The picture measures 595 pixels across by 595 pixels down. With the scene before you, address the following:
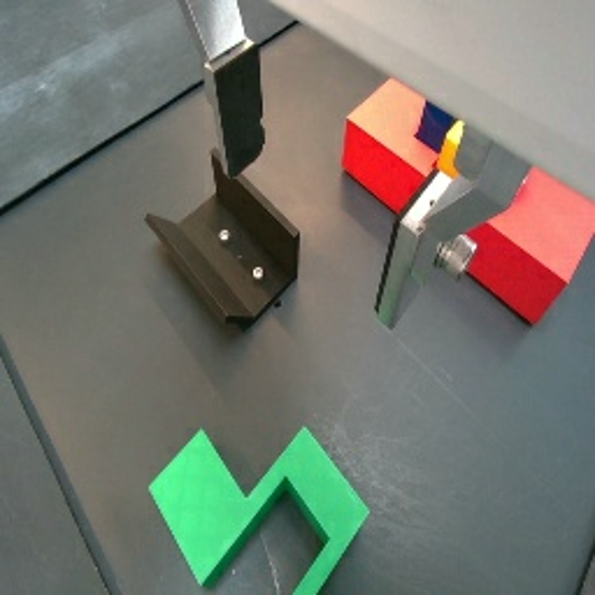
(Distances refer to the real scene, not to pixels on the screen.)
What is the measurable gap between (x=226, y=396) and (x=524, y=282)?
26.7 centimetres

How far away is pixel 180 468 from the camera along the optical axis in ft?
0.814

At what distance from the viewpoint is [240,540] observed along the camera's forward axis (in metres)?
0.240

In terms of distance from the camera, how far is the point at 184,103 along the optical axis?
47.6 cm

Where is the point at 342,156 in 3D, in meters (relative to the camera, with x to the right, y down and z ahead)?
(0.059, -0.119, 0.411)

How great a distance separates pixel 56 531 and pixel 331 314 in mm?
242

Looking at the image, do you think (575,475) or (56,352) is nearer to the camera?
(575,475)

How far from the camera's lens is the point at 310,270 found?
1.179ft

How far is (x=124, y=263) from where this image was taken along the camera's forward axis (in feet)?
1.190

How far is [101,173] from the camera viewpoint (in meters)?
0.419

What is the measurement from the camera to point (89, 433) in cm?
28.9

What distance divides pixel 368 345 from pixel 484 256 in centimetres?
12.5

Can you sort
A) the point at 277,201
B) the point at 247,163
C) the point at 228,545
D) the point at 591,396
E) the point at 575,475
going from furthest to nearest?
the point at 277,201 → the point at 591,396 → the point at 575,475 → the point at 228,545 → the point at 247,163

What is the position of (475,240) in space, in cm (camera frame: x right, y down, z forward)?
(17.0, -3.9, 33.2)

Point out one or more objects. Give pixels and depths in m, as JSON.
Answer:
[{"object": "fixture", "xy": [228, 252], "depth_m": 0.359}, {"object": "board", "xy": [384, 140], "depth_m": 0.361}]

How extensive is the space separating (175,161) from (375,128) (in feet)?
0.756

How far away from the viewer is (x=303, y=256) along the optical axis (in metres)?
0.367

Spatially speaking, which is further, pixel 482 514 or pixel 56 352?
pixel 56 352
